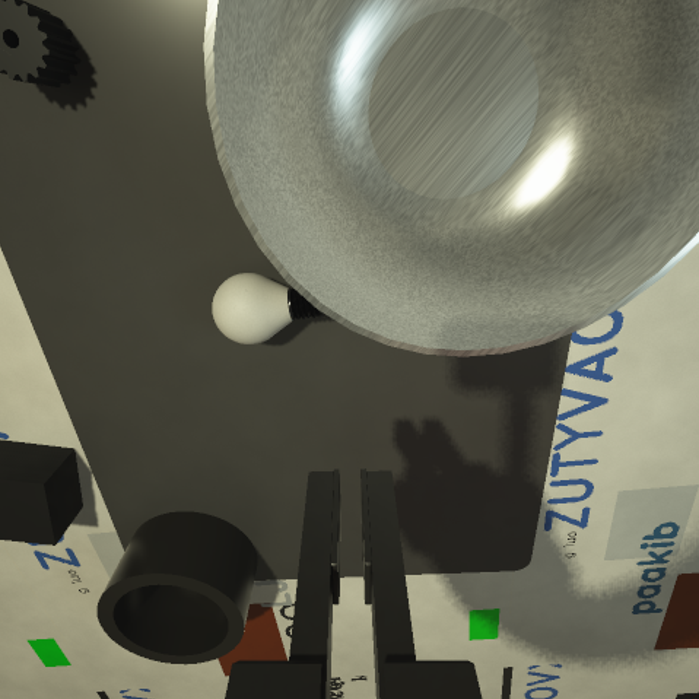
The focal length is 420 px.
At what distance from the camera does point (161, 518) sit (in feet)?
0.996

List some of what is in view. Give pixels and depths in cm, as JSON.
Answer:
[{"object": "bulb", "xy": [257, 308], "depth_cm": 20.0}, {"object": "bowl", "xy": [479, 117], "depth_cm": 19.1}, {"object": "block", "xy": [5, 489], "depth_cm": 25.3}]

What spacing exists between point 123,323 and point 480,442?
0.233 metres

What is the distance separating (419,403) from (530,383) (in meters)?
0.068

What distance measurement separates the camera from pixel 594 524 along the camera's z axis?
0.316 meters

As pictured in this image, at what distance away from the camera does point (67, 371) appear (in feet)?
0.831

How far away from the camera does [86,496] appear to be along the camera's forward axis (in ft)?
0.985

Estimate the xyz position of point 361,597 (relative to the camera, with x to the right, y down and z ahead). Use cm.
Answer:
(0.9, 20.2, 35.2)

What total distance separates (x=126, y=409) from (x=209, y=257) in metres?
0.118

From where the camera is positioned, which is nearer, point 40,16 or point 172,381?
point 40,16

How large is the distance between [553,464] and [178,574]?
253 mm

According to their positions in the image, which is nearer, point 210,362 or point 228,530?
point 210,362

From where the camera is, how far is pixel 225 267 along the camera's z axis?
22.5 centimetres

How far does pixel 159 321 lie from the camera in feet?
0.785

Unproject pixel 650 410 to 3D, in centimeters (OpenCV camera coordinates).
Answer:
(18.9, 3.8, 27.1)

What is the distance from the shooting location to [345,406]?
0.875 ft

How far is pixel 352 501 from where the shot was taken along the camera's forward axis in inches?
11.94
